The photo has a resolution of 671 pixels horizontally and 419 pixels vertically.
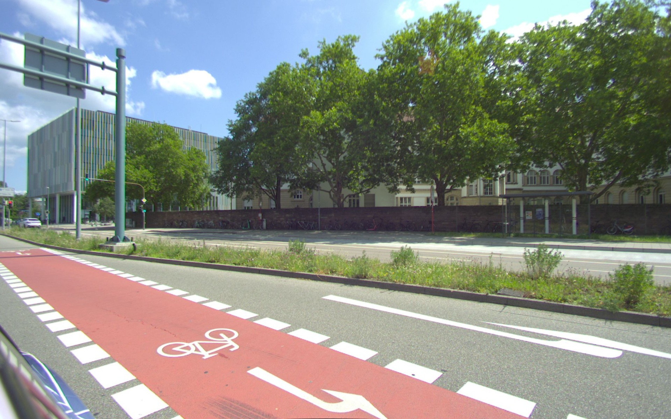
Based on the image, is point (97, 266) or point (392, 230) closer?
point (97, 266)

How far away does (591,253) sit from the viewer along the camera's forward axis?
47.4ft

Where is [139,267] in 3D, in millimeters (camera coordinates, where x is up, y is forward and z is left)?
(-1603, 9710, 5306)

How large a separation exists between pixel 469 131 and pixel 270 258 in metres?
18.1

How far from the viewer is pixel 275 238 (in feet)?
94.5

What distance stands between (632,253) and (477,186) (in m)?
42.8

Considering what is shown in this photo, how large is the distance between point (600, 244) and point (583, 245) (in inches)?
54.2

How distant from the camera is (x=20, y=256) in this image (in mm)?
13030

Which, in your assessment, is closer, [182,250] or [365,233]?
[182,250]

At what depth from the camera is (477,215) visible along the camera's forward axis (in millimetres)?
29143

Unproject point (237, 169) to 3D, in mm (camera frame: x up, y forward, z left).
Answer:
(3723, 34428, 9170)

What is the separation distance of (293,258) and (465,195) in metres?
53.5

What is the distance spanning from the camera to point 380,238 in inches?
929

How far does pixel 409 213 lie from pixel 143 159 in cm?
4096

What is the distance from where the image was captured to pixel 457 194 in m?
58.8

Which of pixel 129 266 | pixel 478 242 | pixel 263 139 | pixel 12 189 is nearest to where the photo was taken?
pixel 129 266

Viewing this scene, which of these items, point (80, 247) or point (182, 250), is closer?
point (182, 250)

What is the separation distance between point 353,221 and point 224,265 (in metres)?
25.3

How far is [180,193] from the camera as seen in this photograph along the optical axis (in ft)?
192

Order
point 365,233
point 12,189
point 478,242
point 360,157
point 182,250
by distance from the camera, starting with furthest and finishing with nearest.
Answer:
point 12,189 > point 365,233 > point 360,157 > point 478,242 > point 182,250

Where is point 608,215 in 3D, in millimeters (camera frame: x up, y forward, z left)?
(-546, 26157, -20894)

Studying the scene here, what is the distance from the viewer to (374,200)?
44509 mm

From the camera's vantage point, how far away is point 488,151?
896 inches
